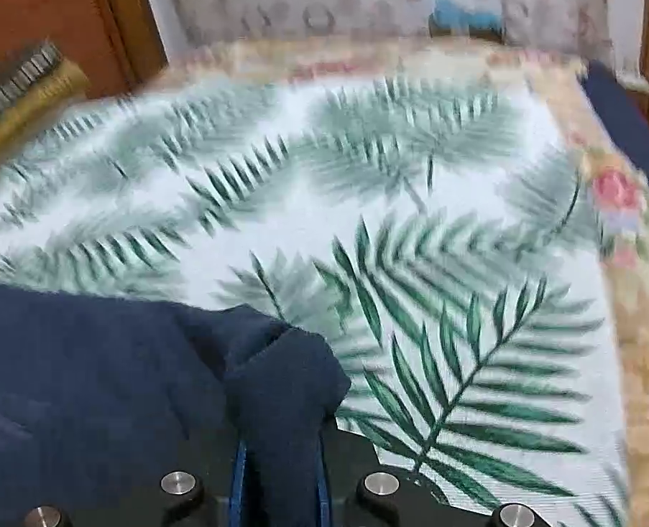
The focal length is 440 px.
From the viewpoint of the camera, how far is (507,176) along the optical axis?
0.967 ft

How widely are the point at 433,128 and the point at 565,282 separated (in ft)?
0.611

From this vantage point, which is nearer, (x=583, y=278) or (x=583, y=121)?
(x=583, y=278)

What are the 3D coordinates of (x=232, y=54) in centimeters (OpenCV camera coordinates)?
(-29.6, -70.7, 138.1)

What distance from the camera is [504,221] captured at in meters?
0.261

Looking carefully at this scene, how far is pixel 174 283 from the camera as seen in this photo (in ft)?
0.810

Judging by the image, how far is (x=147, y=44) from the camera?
1304mm

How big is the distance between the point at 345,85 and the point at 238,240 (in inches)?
9.31

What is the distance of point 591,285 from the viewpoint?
215 millimetres

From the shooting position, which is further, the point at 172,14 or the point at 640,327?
the point at 172,14

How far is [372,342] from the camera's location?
0.672ft

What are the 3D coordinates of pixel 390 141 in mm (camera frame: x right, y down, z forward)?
(53, -96, 342)

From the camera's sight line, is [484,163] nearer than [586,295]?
No

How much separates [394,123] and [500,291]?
0.197 metres

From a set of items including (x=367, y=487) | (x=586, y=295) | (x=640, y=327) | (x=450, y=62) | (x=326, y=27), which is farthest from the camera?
(x=326, y=27)

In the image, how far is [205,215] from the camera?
0.290 meters

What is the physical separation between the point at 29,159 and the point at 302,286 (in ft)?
1.155

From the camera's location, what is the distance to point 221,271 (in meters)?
0.250

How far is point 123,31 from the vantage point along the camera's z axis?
1186 millimetres

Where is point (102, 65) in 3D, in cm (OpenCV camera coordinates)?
(-64.1, -59.8, 112.5)

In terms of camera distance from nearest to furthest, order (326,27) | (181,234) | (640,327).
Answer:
(181,234), (640,327), (326,27)

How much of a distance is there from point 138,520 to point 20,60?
589 millimetres

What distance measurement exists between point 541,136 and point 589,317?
0.193 meters
